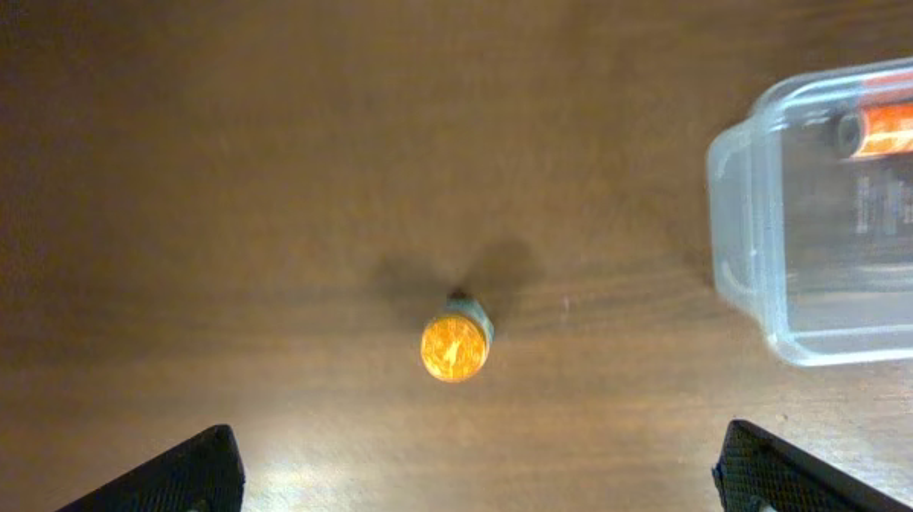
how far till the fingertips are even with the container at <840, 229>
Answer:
About 8.8 inches
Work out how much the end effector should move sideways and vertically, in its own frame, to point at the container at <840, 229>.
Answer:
Right 8.9 inches, down 1.5 inches
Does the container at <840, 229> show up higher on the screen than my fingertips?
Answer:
Yes
